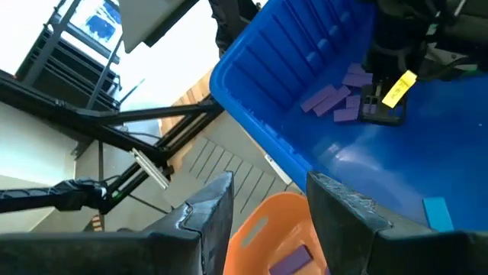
### Scanning the photo from left to right, which object comes up first: the purple block @ x=328, y=91 or the light-blue block @ x=438, y=215?
the purple block

### Does reaching the purple block @ x=328, y=91 with the camera take a longer move than reaching the light-blue block @ x=438, y=215?
yes

### In this frame rotated by 180 degrees, is the purple block @ x=328, y=91 to the left or right of the light-blue block @ x=438, y=215?
right

### Suppose a radar at the camera lens pinged once. Would the echo off the purple block @ x=328, y=91 arrive before the echo off the light-blue block @ x=438, y=215?
no

